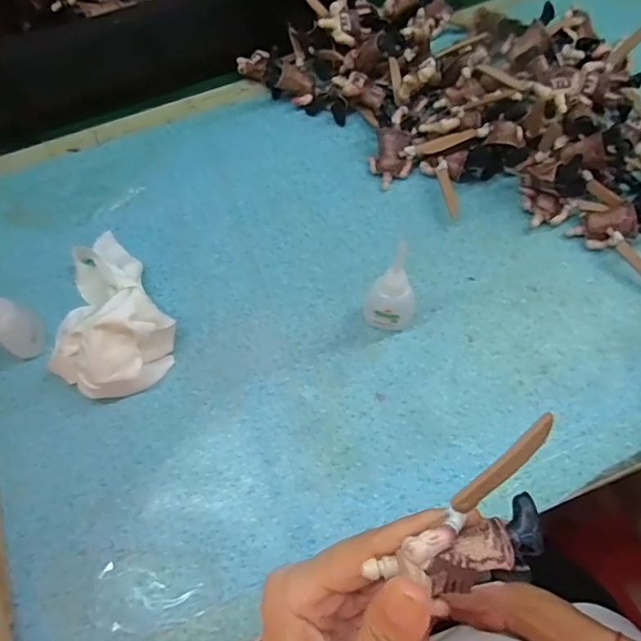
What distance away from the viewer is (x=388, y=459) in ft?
1.178

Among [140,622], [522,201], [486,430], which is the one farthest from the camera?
[522,201]

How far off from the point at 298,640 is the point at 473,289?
0.946 ft

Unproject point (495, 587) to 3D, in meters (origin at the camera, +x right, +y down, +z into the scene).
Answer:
(0.139, 0.212, 0.419)

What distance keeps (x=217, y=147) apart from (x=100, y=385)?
229 mm

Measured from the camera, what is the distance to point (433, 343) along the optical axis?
1.285 feet

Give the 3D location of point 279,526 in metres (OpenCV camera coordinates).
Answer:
(-0.027, 0.134, 0.343)

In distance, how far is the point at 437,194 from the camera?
437mm

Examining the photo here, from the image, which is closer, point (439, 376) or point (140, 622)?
point (140, 622)

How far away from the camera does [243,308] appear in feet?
1.333

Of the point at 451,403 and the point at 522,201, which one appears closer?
the point at 451,403

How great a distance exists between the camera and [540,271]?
0.412 m

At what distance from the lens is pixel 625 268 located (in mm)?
407

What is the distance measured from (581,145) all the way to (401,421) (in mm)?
250

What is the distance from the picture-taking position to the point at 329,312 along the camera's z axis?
40.3cm

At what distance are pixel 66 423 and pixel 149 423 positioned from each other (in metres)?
0.061

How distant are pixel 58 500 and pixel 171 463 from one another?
78mm

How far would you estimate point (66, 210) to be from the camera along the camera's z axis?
44.8 centimetres

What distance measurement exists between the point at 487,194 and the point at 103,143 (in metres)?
0.344

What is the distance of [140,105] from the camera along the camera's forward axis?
1.670 feet

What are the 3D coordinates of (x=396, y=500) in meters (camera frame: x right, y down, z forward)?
(0.050, 0.119, 0.348)

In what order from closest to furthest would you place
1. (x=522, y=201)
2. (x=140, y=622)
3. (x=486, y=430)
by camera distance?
(x=140, y=622)
(x=486, y=430)
(x=522, y=201)

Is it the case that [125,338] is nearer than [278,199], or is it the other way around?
[125,338]
